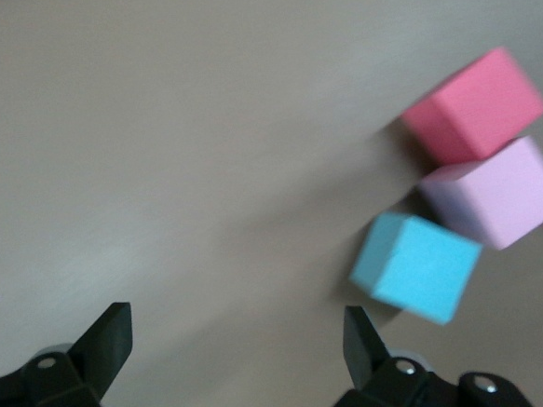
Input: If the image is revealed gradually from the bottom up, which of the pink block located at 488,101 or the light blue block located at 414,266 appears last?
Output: The pink block
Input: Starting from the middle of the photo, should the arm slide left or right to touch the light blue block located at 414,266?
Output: Right
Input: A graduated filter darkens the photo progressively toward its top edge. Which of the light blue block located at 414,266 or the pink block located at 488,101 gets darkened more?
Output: The pink block
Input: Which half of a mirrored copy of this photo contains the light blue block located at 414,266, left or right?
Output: Left
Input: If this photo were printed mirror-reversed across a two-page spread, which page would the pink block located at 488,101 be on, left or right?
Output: Left
